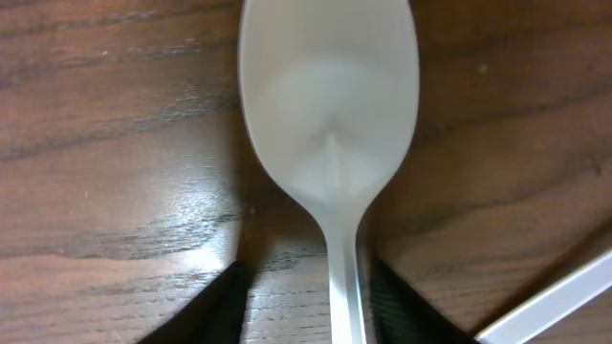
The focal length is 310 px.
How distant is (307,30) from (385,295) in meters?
0.064

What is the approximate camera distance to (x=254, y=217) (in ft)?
0.288

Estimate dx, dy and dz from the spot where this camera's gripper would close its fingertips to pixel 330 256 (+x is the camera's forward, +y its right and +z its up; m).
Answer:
(-0.008, 0.008, 0.011)

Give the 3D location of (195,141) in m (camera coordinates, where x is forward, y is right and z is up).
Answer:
(0.080, -0.028, 0.007)

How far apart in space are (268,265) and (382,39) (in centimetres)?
6.9

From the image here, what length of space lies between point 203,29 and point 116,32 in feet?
0.066

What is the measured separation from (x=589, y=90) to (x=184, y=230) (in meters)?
0.112

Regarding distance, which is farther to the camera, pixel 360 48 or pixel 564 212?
pixel 564 212

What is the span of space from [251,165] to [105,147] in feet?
0.126

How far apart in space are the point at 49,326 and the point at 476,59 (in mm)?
152

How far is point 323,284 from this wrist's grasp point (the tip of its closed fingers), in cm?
0.7

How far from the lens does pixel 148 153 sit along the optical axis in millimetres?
81

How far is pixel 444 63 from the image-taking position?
0.239 ft

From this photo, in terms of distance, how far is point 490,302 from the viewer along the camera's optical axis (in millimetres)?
99

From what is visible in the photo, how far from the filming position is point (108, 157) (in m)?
0.081

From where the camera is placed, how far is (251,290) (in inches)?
3.81

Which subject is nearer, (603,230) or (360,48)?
(360,48)

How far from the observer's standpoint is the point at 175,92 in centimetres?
7.6

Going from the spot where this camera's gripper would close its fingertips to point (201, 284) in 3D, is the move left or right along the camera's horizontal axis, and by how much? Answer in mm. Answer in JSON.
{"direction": "left", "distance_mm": 32}

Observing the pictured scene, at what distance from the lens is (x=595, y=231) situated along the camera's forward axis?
0.294 ft

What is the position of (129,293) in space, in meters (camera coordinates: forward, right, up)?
(0.098, -0.055, -0.039)

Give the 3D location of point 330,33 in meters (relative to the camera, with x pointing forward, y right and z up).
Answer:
(0.066, 0.006, 0.029)

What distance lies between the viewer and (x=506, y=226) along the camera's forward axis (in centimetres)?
8.9
